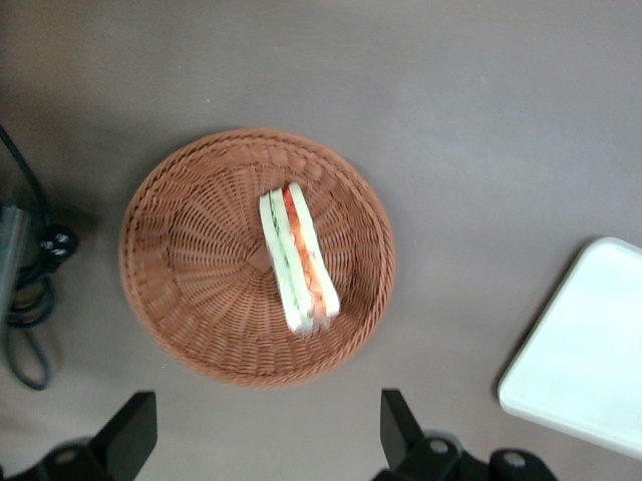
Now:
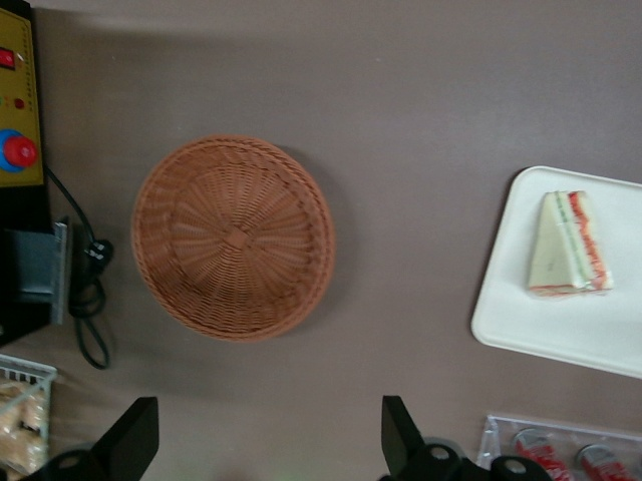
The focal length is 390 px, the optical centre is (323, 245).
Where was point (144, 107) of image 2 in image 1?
[161, 60]
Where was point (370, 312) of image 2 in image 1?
[396, 361]
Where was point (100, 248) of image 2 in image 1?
[63, 240]
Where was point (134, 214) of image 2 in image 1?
[130, 211]
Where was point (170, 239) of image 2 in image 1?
[167, 245]
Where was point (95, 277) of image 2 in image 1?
[46, 275]
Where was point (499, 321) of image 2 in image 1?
[525, 386]
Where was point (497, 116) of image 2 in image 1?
[588, 176]
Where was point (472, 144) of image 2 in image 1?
[554, 201]
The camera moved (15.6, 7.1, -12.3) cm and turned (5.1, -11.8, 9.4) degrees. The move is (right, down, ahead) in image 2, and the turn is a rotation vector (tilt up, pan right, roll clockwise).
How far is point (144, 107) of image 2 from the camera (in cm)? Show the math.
Same point in image 1: (161, 60)
Lens distortion: small
Without the rotation = (161, 60) rotated by (-5.1, 11.8, -9.4) degrees = (230, 131)
Disparity in x = 230 - 144 = 86 px
Pixels from centre = 230 - 323 = -93 px
Depth = (focal length * move right - pixels from centre * move ahead) / disparity = (390 * 15.6 - (-93) * (-12.3)) / 86 = (6084 - 1143.9) / 86 = 4940.1 / 86 = 57.4 cm
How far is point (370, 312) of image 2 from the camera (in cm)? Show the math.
Same point in image 1: (396, 361)
Lens distortion: small
Without the rotation = (396, 361) rotated by (-5.1, 11.8, -9.4) degrees = (511, 387)
Disparity in x = 511 - 370 = 141 px
Pixels from centre = 511 - 323 = 188 px
Depth = (focal length * move right - pixels from centre * move ahead) / disparity = (390 * 15.6 - 188 * (-12.3)) / 141 = (6084 - (-2312.4)) / 141 = 8396.4 / 141 = 59.5 cm
